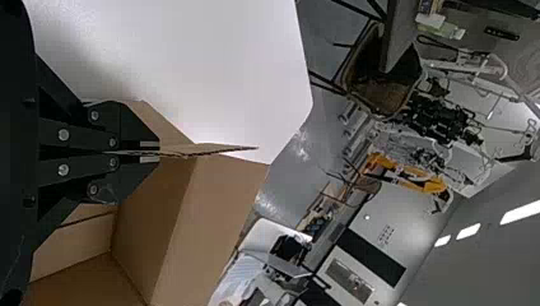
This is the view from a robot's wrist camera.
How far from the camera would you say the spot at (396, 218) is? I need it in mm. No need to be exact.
That's 8522 mm.
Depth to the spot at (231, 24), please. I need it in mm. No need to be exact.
357 mm, roughly.
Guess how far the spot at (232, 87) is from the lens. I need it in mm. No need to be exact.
It's roughly 418 mm from the lens.
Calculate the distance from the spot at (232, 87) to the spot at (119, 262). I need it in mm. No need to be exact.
Approximately 277 mm.
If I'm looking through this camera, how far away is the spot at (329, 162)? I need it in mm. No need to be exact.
Roughly 4014 mm.
